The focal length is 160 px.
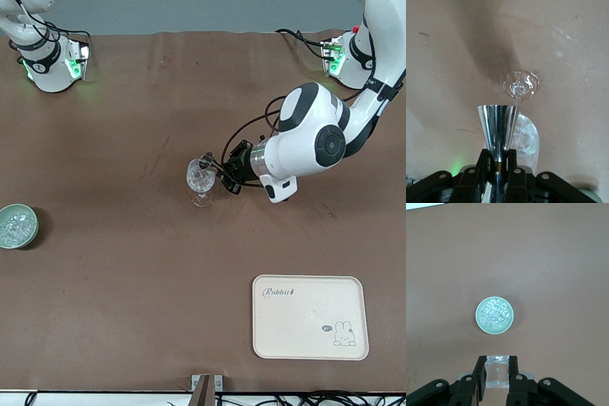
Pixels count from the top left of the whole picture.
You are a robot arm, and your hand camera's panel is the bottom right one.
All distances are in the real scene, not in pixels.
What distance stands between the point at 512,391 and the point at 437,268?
1.998 ft

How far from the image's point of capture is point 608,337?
64.8 centimetres

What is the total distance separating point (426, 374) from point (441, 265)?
0.430 metres

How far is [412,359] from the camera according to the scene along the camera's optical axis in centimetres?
63.5

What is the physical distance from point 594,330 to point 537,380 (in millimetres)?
303

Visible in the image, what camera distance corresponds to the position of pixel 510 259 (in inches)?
24.30

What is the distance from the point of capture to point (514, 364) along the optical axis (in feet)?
0.457

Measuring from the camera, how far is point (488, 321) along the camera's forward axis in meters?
0.606

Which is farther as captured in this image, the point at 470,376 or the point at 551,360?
the point at 551,360

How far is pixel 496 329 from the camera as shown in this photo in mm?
603

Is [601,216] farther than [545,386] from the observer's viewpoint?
Yes

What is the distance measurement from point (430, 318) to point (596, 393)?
0.731 meters

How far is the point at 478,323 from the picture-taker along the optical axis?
22.82 inches

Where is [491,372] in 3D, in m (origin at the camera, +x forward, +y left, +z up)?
(0.152, 0.015, -0.064)

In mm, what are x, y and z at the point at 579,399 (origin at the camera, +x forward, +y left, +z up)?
(92, -41, -54)

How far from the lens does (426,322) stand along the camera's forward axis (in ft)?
2.054
